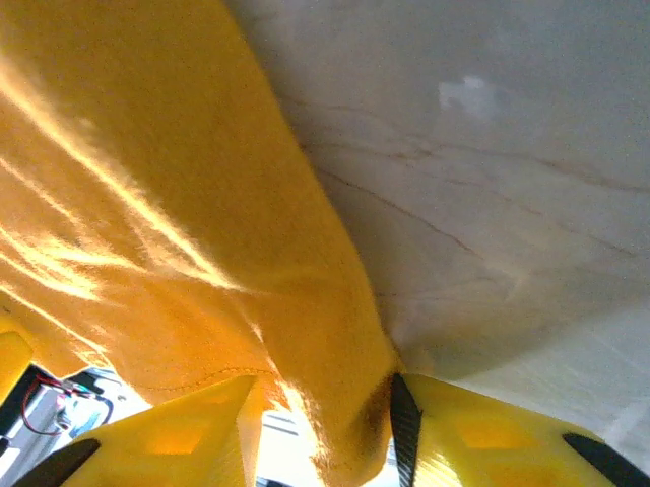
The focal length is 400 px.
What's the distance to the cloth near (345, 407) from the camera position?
Close to 0.085 m.
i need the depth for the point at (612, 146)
Roughly 0.048 m.
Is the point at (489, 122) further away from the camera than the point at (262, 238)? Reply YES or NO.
NO
